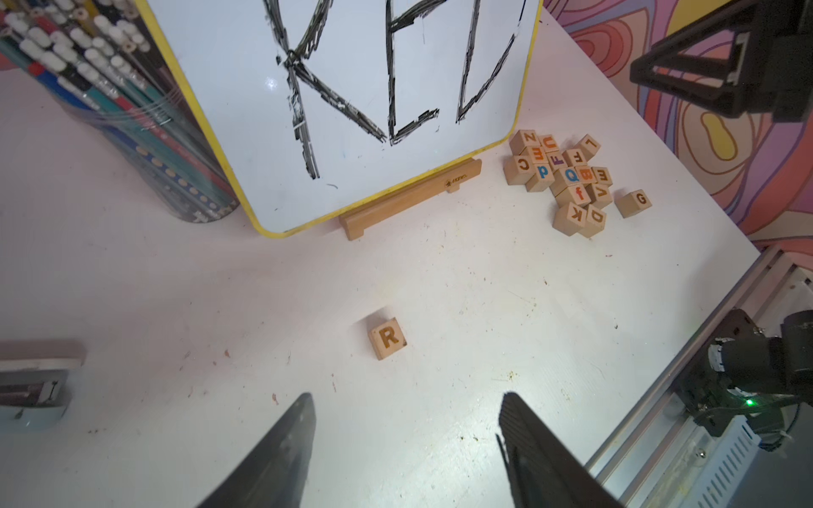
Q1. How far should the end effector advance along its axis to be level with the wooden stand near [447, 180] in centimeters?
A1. 27.7 centimeters

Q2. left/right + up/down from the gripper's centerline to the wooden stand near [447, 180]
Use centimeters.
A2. right: 4.9 centimeters and up: 0.2 centimeters

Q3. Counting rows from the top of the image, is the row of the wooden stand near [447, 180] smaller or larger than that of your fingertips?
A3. smaller

